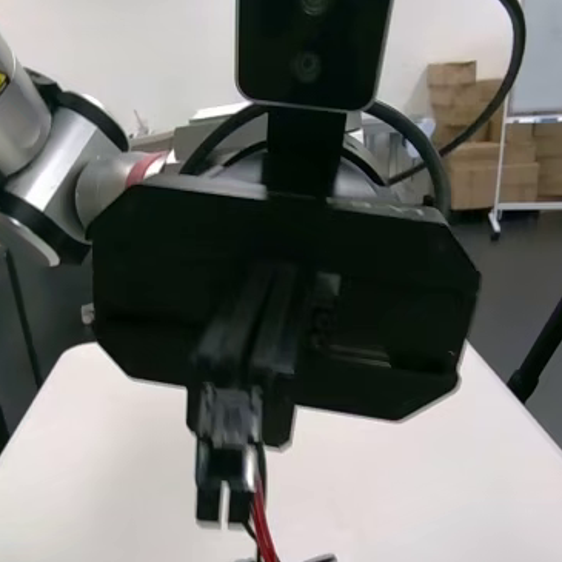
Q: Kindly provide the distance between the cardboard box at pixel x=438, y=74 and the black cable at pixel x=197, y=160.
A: Approximately 5.094 m
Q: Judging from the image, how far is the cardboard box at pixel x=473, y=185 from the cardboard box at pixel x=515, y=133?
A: Approximately 0.462 m
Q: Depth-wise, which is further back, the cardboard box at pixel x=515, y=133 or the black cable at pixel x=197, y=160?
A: The cardboard box
